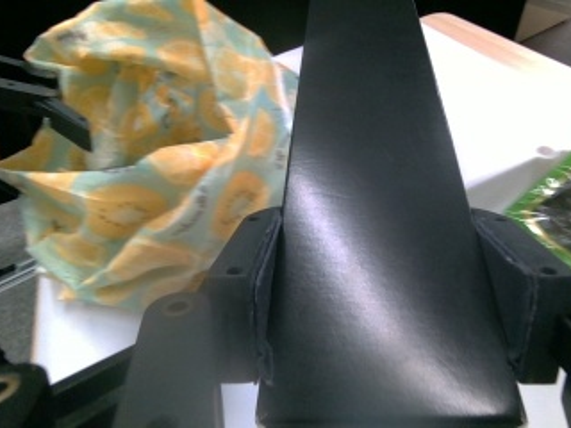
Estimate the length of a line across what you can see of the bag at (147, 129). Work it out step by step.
Physical size ≈ 22.0 cm
Edges: (26, 236), (254, 36)
Size in pixels = sqrt((254 - 26)^2 + (236 - 36)^2) = 303 px
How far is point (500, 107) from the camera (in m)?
0.390
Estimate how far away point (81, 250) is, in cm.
25.1
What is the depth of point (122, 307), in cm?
28.5
